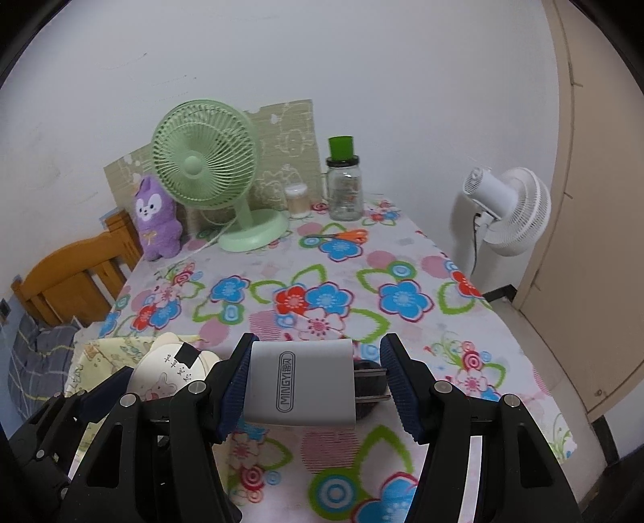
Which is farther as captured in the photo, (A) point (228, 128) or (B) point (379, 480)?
(A) point (228, 128)

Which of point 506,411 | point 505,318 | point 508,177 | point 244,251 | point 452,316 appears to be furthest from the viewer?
point 505,318

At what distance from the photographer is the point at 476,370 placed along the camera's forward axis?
0.236 m

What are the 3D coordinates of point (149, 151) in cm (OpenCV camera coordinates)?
(-43.9, -32.1, 46.6)

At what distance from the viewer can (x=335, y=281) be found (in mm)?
394

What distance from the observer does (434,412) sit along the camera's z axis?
0.066 m

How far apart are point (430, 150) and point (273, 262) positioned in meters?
0.557

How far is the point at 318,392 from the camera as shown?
0.089 m

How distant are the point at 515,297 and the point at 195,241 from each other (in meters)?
1.536

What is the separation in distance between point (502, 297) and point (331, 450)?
1.453 metres

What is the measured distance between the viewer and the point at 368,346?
289 millimetres

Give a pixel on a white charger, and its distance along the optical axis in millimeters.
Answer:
[300, 384], 92 millimeters

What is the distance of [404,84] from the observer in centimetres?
47.9

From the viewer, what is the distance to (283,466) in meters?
0.189

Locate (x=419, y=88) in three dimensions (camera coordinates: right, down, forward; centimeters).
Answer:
(26.8, -50.8, 48.8)

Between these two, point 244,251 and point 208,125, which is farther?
point 244,251

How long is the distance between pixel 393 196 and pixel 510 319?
1.031 metres

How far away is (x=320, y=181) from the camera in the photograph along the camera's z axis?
62.3cm
